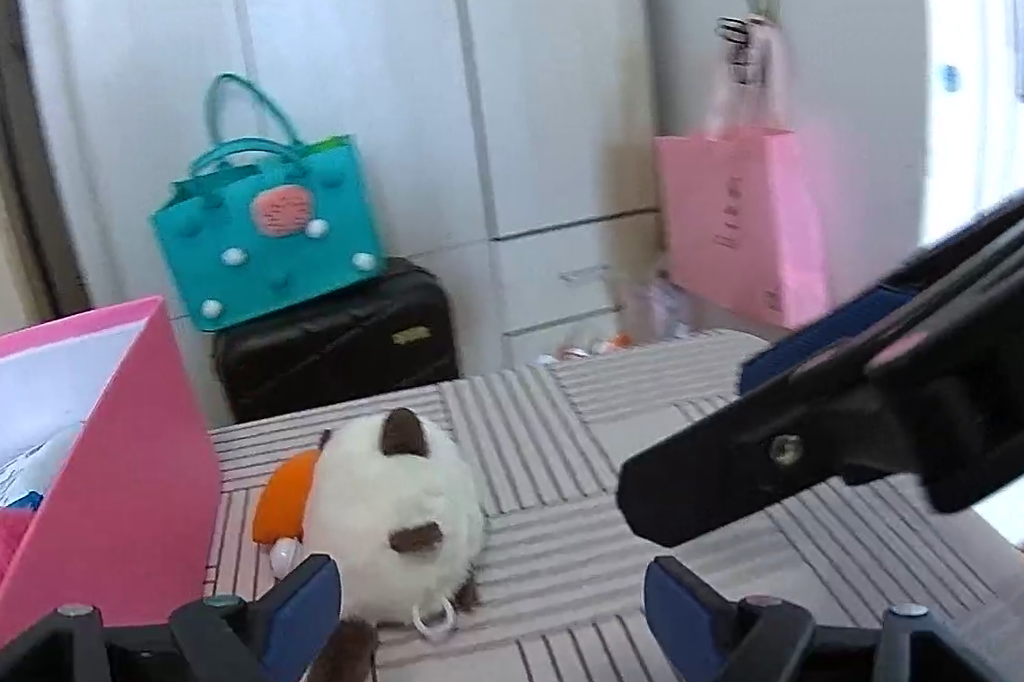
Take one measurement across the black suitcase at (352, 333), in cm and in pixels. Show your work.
True size ~ 34.9 cm
Opposite edges: (214, 362), (451, 313)
Size in the image = sqrt((451 - 214)**2 + (362 - 313)**2) = 242 px
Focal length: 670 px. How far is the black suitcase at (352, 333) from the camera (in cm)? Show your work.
Distance = focal length * true size / size in the image = 670 * 34.9 / 242 = 96.6 cm
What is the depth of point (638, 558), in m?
0.277
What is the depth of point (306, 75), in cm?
93.8
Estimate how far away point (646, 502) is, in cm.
12.4
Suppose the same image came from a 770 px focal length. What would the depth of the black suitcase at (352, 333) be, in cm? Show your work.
Distance = focal length * true size / size in the image = 770 * 34.9 / 242 = 111.0 cm
